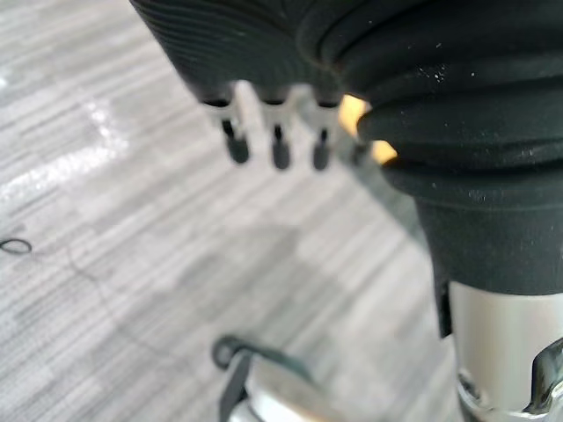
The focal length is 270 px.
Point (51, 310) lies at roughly 453 millimeters from the camera.
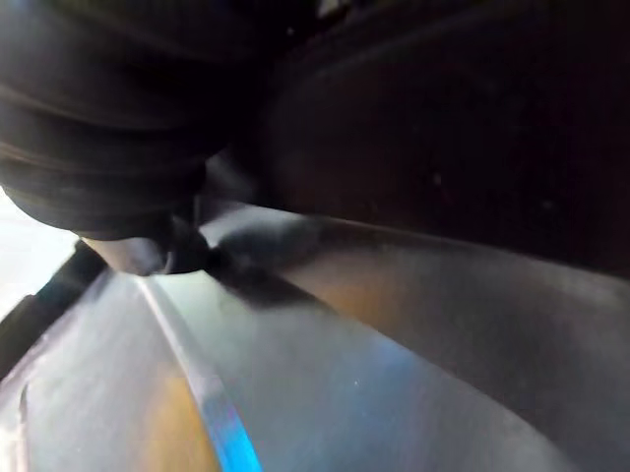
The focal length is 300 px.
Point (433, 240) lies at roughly 71 millimeters from the camera.
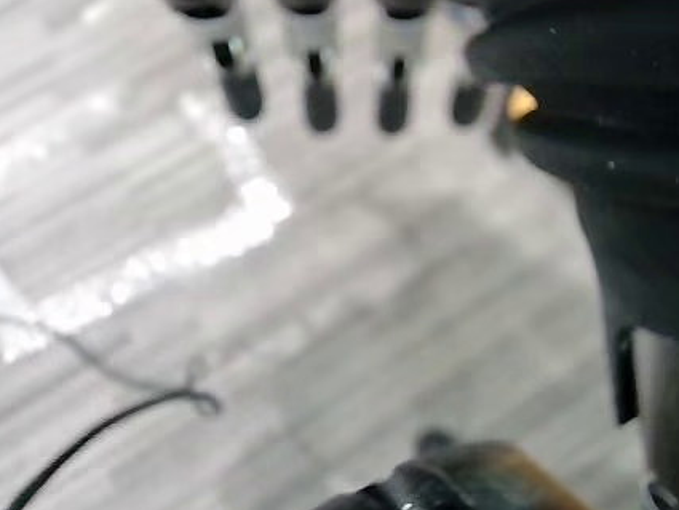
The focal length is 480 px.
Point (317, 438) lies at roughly 593 millimeters from the camera.
